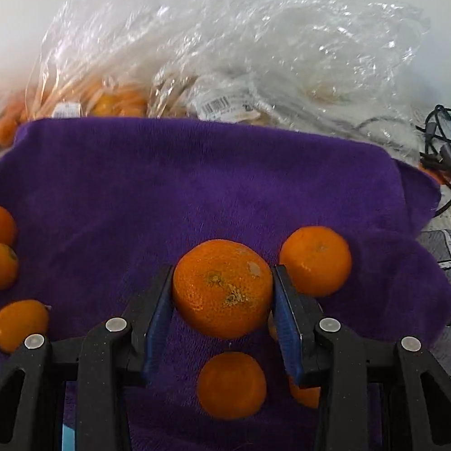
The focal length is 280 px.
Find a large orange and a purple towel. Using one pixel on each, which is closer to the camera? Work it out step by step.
Large orange: at (221, 281), depth ≈ 9.7 cm
Purple towel: at (107, 200), depth ≈ 20.2 cm
Compare the depths: 9.7 < 20.2
Closer to the camera: large orange
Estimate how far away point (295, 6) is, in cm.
19.5
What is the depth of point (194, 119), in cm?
21.0
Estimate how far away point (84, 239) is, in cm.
17.8
